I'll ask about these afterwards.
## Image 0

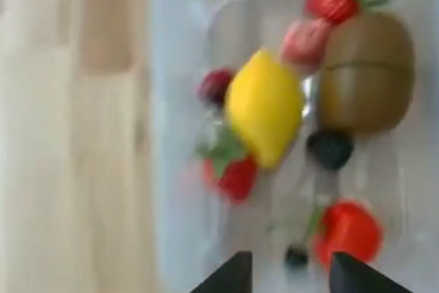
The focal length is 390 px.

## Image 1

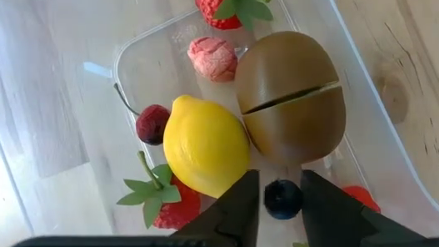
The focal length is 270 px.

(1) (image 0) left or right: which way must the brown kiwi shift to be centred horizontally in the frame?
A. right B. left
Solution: B. left
